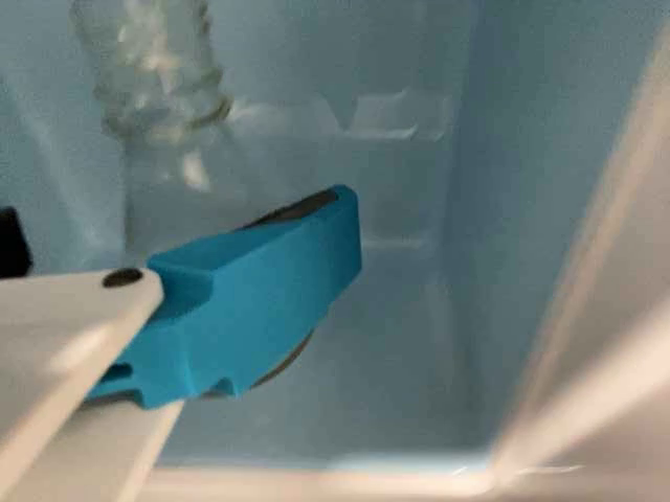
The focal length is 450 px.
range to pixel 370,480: 6.3 inches
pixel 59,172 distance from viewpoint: 9.5 inches
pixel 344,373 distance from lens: 7.4 inches
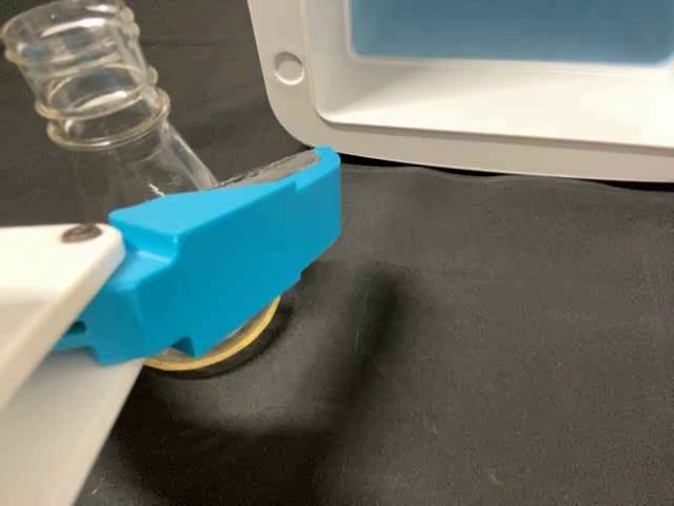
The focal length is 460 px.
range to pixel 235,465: 6.8 inches
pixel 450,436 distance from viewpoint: 6.8 inches
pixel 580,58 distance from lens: 11.8 inches
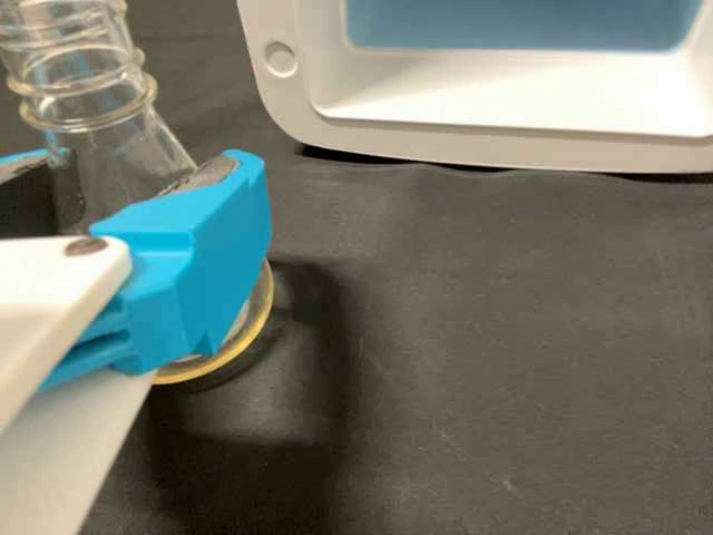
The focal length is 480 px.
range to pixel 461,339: 7.9 inches
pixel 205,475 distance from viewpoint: 6.8 inches
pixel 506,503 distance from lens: 6.2 inches
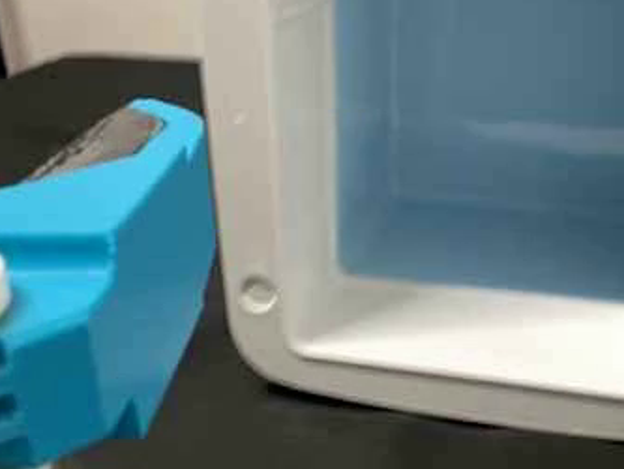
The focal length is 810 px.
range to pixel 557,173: 20.9 inches
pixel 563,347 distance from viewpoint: 15.6 inches
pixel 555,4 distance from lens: 19.6 inches
